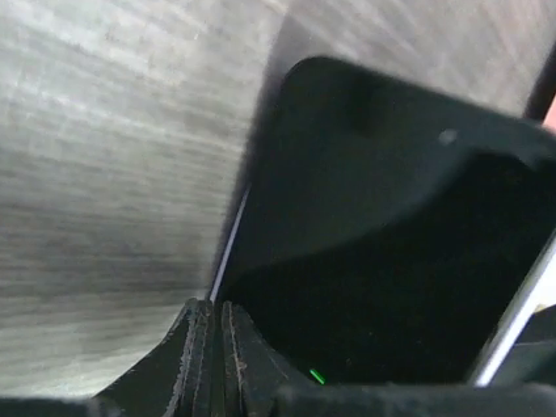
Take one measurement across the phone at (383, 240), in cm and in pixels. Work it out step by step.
Actual size ≈ 7.5 cm
Endpoints: (243, 194), (530, 289)
Apparent size = sqrt((530 - 243)^2 + (289 - 194)^2) = 302 px
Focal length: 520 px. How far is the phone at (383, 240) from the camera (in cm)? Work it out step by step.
Depth = focal length * actual size / apparent size = 520 * 7.5 / 302 = 12.9 cm
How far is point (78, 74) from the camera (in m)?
0.093
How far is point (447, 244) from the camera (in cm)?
12.1
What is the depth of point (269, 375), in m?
0.087
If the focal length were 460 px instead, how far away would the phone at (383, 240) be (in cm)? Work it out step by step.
Depth = focal length * actual size / apparent size = 460 * 7.5 / 302 = 11.4 cm
